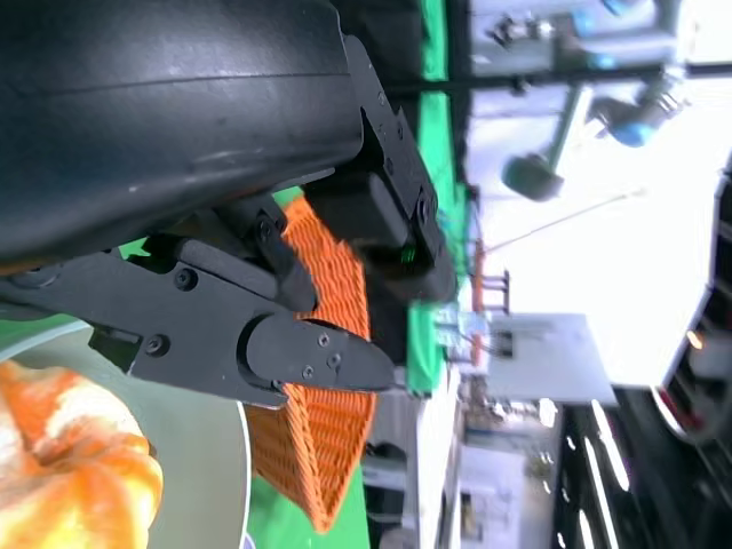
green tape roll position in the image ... Green tape roll not found.
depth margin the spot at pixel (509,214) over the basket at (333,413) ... 1521 mm.
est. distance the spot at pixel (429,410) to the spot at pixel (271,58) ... 1142 mm.
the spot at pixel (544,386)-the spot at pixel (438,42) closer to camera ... The spot at pixel (438,42).
